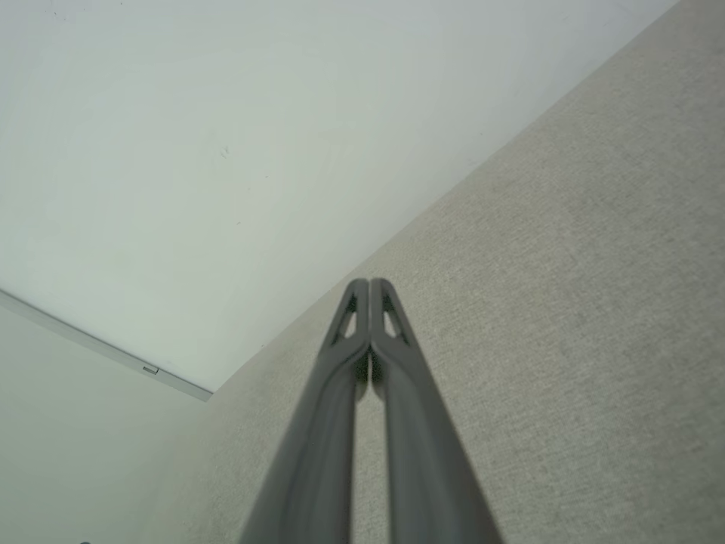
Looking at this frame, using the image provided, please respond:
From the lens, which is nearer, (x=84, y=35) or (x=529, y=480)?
(x=529, y=480)

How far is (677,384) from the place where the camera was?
15.8 cm

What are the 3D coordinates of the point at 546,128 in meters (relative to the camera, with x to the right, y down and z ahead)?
(0.184, -0.144, 0.364)

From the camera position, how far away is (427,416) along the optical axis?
0.210 ft

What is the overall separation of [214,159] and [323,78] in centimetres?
23.5

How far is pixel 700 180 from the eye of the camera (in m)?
0.201

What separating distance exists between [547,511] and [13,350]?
3.560ft

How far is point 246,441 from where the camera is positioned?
1.465 ft

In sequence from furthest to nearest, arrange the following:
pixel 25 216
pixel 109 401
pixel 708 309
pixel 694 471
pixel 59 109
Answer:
pixel 109 401, pixel 25 216, pixel 59 109, pixel 708 309, pixel 694 471

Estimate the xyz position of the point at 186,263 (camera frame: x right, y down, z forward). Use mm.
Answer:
(-369, -19, 772)

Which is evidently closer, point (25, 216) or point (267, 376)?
point (267, 376)

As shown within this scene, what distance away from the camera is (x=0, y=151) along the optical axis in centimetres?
65.6

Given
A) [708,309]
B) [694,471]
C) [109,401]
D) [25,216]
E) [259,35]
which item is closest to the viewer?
[694,471]

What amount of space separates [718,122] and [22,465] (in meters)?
1.131

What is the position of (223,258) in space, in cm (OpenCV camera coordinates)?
(-28.6, -2.8, 75.7)

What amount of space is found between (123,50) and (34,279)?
24.19 inches

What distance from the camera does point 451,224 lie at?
38.5 cm

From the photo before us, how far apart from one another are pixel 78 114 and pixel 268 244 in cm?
38.0

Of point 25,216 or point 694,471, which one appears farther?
point 25,216

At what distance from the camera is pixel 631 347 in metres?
0.181

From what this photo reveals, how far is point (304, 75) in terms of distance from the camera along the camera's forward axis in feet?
1.767

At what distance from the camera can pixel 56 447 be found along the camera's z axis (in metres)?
0.762

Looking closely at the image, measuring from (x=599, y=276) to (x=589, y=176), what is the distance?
96mm
